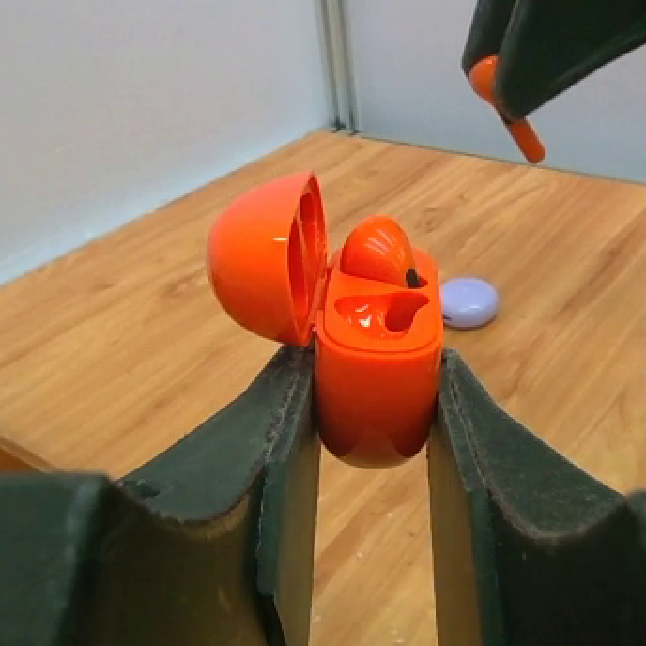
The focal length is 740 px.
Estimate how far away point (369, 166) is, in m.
0.833
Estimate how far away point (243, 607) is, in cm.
6.3
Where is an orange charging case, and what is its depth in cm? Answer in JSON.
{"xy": [374, 329], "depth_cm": 11.4}
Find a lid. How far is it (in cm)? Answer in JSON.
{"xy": [265, 258], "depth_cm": 11.0}
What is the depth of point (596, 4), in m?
0.186
